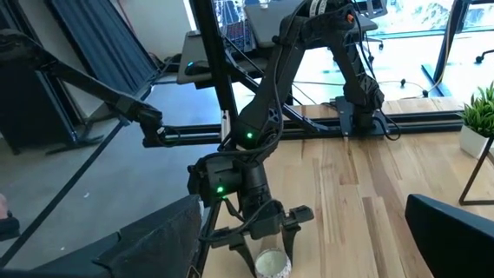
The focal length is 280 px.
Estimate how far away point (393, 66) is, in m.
3.02
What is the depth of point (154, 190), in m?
1.92
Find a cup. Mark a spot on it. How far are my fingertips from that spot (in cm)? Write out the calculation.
Where the fingertips would meet: at (310, 204), depth ≈ 10.9 cm
Cup: at (271, 266), depth ≈ 49.2 cm
Ahead = object depth − fingertip depth = 49.2 − 10.9 = 38.3 cm
Right of the fingertips ≈ -3.1 cm
Down from the fingertips ≈ 17.4 cm
Straight-line distance = √(ahead² + right² + down²) = √(38.3² + (-3.1)² + 17.4²) = 42.2 cm
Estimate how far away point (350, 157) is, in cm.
73.0
